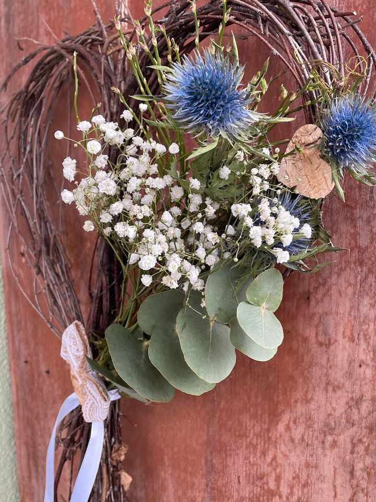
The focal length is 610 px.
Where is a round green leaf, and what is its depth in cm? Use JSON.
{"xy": [205, 345], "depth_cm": 34.8}
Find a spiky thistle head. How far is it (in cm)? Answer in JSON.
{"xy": [209, 96], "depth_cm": 28.4}
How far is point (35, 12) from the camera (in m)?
0.481
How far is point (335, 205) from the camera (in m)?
0.370
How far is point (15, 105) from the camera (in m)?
0.464
